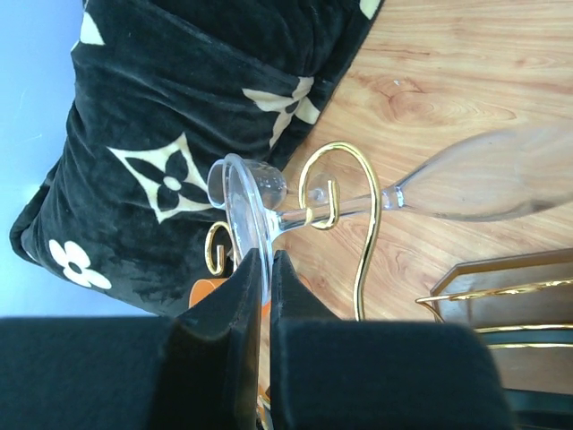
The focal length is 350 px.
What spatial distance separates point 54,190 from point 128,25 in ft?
1.000

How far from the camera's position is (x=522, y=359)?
314 millimetres

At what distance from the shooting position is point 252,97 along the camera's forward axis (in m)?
0.468

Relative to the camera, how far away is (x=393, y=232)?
0.436 metres

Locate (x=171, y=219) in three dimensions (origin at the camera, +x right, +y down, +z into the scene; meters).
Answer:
(-0.170, 0.010, 0.526)

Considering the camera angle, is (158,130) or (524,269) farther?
(158,130)

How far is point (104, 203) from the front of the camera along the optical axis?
1.659 ft

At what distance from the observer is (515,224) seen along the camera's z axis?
0.337 meters

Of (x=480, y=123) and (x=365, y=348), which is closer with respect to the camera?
(x=365, y=348)

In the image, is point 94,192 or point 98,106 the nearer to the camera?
point 98,106

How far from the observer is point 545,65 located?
0.325m

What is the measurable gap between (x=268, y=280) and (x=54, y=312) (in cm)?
85.1

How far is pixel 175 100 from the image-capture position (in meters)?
0.441

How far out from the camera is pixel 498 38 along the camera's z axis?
35.6 centimetres

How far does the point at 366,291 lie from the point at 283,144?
261 millimetres

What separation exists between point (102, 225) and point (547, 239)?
55.6cm

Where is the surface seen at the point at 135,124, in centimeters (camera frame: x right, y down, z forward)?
(-19.4, -11.6, 45.5)
